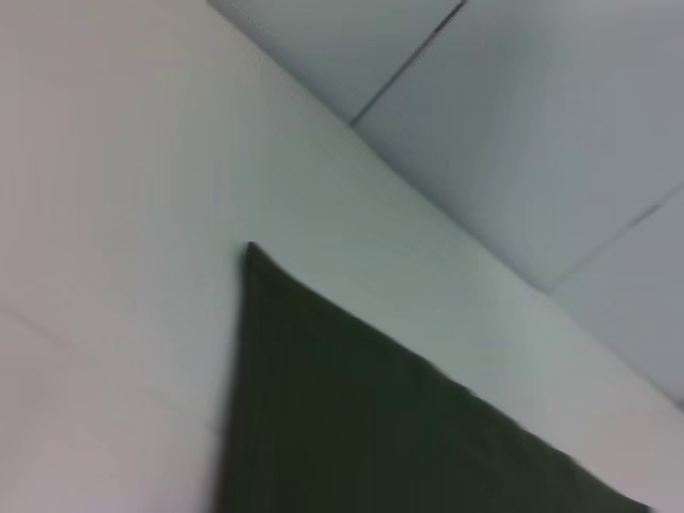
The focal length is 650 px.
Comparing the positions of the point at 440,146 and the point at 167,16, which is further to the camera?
the point at 440,146

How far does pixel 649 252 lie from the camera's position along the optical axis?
891 millimetres

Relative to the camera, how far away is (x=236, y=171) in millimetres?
528

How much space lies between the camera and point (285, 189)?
0.57m

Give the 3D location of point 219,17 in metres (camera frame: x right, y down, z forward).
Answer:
(-0.133, -0.280, 0.758)

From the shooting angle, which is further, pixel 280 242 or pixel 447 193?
pixel 447 193

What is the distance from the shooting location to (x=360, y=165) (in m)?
0.76

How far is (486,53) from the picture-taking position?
761 millimetres

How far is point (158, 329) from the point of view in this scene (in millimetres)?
344

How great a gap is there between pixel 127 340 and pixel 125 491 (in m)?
0.08

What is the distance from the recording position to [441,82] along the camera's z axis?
78.3cm

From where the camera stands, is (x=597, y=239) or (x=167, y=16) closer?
(x=167, y=16)

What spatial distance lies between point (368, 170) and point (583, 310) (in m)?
0.41

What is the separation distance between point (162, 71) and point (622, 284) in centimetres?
68.6

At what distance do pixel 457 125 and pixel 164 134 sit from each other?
433 millimetres

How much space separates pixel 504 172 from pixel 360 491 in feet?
1.86

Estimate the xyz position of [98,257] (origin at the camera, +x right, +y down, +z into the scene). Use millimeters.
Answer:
(-126, -1, 349)

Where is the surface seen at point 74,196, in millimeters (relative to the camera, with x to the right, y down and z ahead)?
(-146, -36, 369)

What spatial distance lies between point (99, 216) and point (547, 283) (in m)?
0.70

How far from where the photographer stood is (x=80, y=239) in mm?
349

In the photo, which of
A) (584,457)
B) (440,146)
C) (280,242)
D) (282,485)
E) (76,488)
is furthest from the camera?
(440,146)

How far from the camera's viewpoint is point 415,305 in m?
0.60

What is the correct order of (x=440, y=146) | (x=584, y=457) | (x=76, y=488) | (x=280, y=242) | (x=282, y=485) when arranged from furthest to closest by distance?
(x=440, y=146) > (x=584, y=457) > (x=280, y=242) > (x=282, y=485) > (x=76, y=488)
